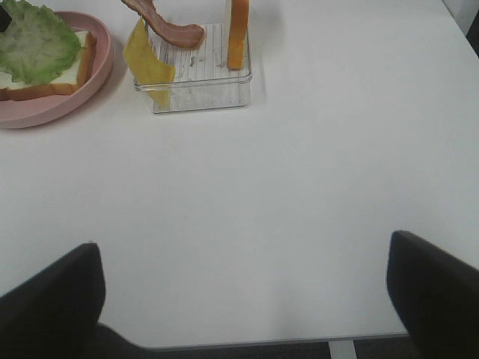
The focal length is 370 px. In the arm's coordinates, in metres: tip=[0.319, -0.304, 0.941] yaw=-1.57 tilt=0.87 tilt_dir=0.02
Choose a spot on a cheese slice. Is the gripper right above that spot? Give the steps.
Cheese slice: pixel (242, 13)
Where the gripper would land: (239, 329)
Offset right in the picture ~ 0.006 m
Offset up in the picture ~ 0.320 m
Picture right, in the arm's axes = (cos(yaw), sin(yaw)) = (cos(-1.57), sin(-1.57)) = (0.001, -1.000)
Picture up, in the arm's axes = (-sin(yaw), cos(yaw)) = (1.000, 0.001)
Move = offset right * picture right + offset up * picture up = 0.006 * (0.001, -1.000) + 0.320 * (1.000, 0.001) = (0.320, -0.006) m
Target = tip + move = (0.319, -0.304) + (0.320, -0.006) = (0.639, -0.310) m
Distance to move = sqrt(0.320**2 + (-0.006)**2) = 0.320 m
Lined up (within 0.02 m)? 0.320 >= 0.02, so no
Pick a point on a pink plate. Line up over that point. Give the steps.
Pink plate: pixel (31, 112)
Where the gripper would land: (239, 329)
Offset right in the picture ~ -0.251 m
Offset up in the picture ~ 0.251 m
Picture right, in the arm's axes = (cos(yaw), sin(yaw)) = (cos(-1.57), sin(-1.57)) = (0.001, -1.000)
Picture up, in the arm's axes = (-sin(yaw), cos(yaw)) = (1.000, 0.001)
Move = offset right * picture right + offset up * picture up = -0.251 * (0.001, -1.000) + 0.251 * (1.000, 0.001) = (0.251, 0.251) m
Target = tip + move = (0.319, -0.304) + (0.251, 0.251) = (0.570, -0.053) m
Distance to move = sqrt(0.251**2 + 0.251**2) = 0.355 m
Lined up before the move (within 0.02 m)? 0.355 >= 0.02, so no
